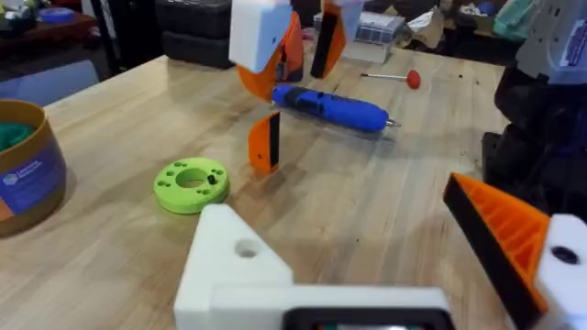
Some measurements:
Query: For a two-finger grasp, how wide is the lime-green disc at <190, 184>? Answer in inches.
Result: approx. 3.5 in
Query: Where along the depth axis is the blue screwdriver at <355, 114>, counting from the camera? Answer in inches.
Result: approx. 20.9 in
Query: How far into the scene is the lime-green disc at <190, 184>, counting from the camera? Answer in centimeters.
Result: approx. 42.4 cm
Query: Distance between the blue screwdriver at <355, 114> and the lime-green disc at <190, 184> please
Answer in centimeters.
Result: approx. 27.5 cm
